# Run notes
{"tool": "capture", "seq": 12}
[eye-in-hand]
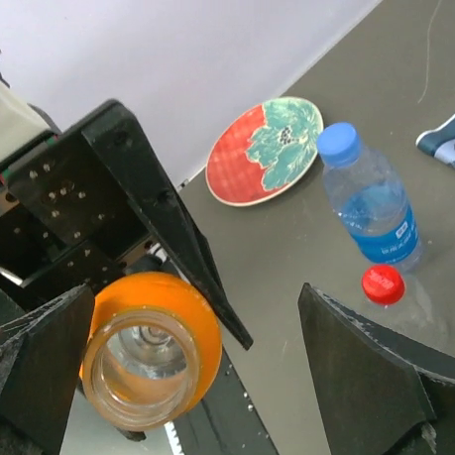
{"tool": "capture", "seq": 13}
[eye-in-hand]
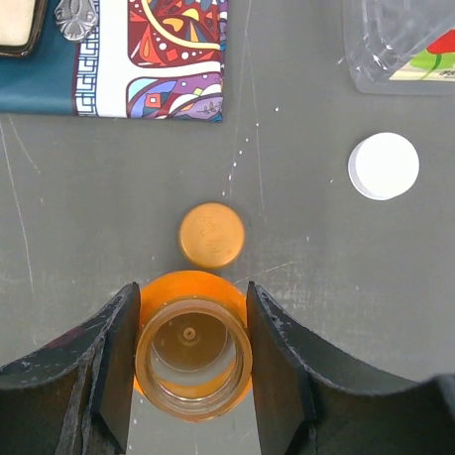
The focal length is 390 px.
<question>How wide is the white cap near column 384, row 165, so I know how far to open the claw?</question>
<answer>4.2cm</answer>
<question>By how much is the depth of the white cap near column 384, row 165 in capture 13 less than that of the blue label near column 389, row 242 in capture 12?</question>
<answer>14.6cm</answer>
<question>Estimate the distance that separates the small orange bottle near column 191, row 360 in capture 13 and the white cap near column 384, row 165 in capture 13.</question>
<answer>17.0cm</answer>
